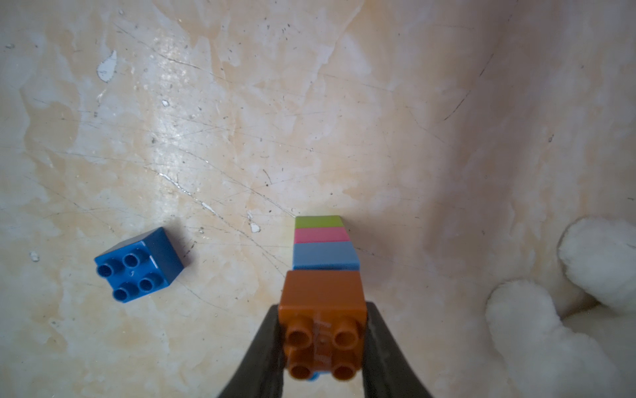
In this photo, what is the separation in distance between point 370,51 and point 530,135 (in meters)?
0.127

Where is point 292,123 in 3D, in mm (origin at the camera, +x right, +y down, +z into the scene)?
(-16, -43, 141)

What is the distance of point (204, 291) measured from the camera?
6.43 inches

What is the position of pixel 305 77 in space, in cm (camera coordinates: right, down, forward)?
(-0.8, -6.7, 13.6)

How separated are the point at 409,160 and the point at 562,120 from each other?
113 millimetres

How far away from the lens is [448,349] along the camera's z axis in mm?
198

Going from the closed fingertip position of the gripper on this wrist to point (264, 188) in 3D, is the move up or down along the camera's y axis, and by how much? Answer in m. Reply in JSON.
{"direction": "up", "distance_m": 0.056}

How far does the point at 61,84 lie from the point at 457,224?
0.872 feet

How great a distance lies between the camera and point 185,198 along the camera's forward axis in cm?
14.7

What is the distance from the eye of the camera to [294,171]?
0.488ft

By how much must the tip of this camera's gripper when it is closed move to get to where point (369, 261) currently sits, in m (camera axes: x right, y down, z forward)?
(0.038, -0.004, 0.074)

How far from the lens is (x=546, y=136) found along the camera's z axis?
15.8 centimetres

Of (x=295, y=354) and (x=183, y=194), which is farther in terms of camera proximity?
(x=183, y=194)

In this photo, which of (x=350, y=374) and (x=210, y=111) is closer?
(x=350, y=374)

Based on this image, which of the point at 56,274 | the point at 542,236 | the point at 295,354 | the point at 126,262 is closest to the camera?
the point at 295,354

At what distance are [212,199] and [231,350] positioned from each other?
0.116 m

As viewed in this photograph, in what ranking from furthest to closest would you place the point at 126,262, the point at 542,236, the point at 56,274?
the point at 542,236
the point at 56,274
the point at 126,262

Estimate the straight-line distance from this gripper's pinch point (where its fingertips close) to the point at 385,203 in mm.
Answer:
92

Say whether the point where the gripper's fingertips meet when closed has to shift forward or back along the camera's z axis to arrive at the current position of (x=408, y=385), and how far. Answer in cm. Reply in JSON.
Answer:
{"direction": "back", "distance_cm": 3.8}

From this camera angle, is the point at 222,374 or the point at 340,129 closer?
the point at 340,129

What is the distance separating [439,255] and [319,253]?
0.114 metres

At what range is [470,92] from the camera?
0.481ft

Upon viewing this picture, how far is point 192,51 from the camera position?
0.418 feet

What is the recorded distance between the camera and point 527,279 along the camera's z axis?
0.187 metres

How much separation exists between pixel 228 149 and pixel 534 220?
23.3 centimetres

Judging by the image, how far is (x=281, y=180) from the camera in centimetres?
14.9

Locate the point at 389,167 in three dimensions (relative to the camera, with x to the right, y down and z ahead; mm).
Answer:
(48, -18, 154)
